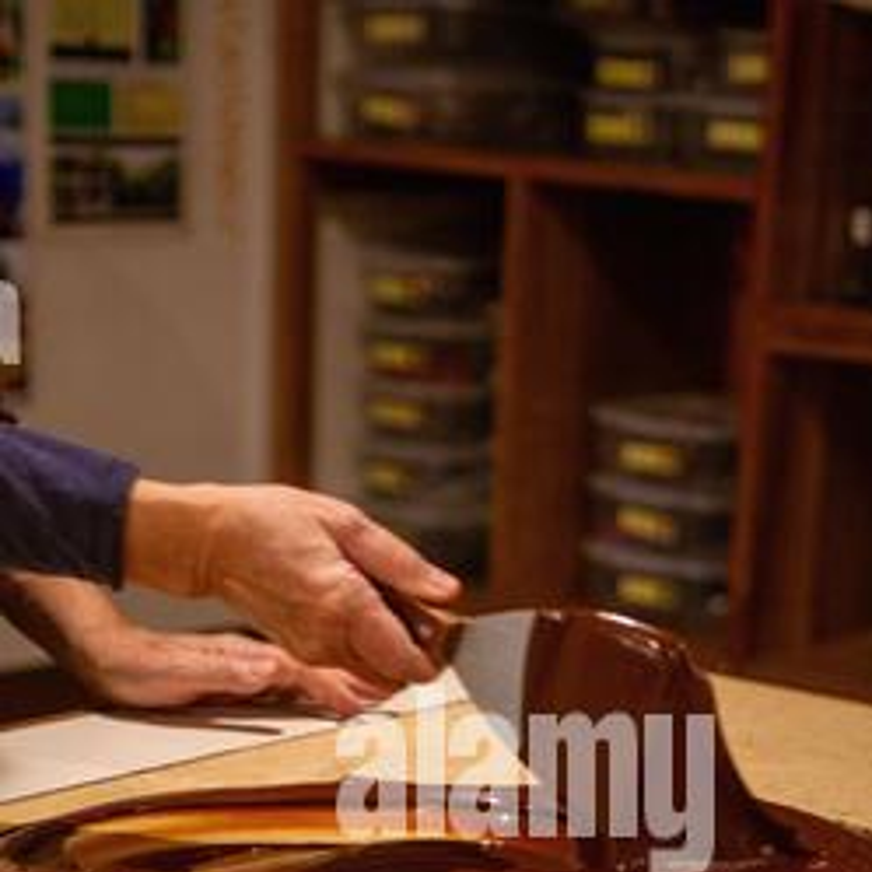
### Distance of the storage box at pixel 464,106 from the lens (metres)? Format: JSON
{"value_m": 4.33}

### From where the camera sits, does the wooden shelf at pixel 534,169 lie nearer than pixel 520,674? Format: JSON
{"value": false}

### What's the depth to pixel 565,369 (metres)? Format: JSON
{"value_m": 4.36}

### How far off is pixel 758,579 from whoever took this picture (metres)? Format: JSON
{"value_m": 4.15}

### From this vantage point, how far off is pixel 625,450 (metres)? Format: JSON
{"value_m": 4.32}

